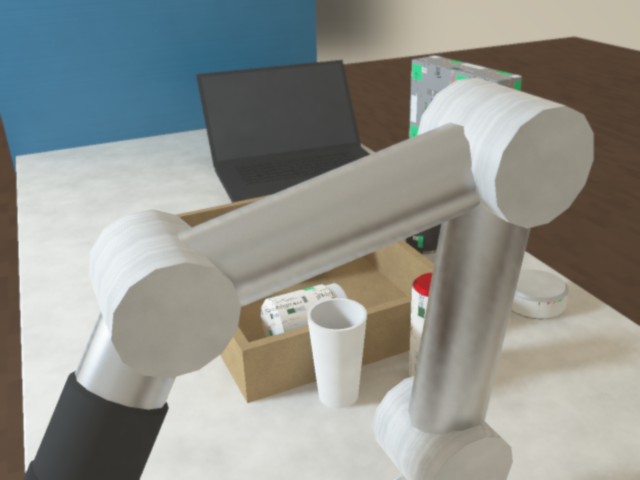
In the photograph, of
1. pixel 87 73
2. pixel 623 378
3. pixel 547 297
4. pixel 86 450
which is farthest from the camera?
pixel 87 73

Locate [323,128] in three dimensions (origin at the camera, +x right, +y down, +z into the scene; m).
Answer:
(0.008, -0.256, 1.527)

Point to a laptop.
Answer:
[278, 125]

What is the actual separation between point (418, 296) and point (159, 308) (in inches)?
15.83

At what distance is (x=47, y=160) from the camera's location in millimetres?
1549

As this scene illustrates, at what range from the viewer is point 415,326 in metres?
0.76

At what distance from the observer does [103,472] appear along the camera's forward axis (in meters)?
0.41

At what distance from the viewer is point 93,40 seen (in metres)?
1.54

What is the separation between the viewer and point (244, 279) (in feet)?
1.36

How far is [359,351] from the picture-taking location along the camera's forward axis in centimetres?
73.4

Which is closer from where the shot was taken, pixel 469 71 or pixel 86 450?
pixel 86 450

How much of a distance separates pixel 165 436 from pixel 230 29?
1187 millimetres

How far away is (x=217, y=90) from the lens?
1.48 meters

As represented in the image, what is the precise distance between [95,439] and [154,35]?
53.58 inches

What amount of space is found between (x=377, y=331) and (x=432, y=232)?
0.28m

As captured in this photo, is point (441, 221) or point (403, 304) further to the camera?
point (403, 304)

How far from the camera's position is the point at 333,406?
2.501 feet

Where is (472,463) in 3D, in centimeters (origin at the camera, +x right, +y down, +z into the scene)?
(11.7, 17.1, 50.8)
